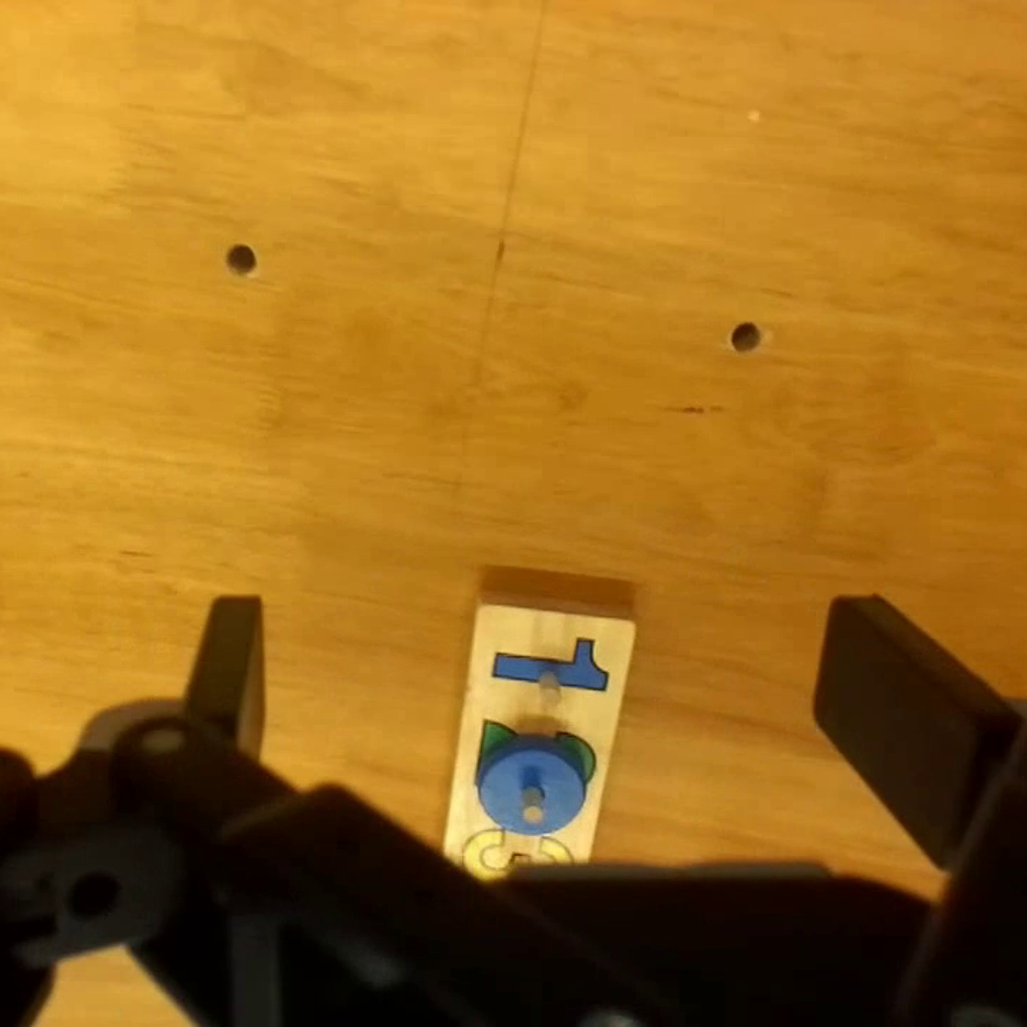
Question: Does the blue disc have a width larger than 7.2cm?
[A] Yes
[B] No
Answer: [B] No

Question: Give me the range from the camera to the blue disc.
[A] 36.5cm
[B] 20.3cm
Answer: [A] 36.5cm

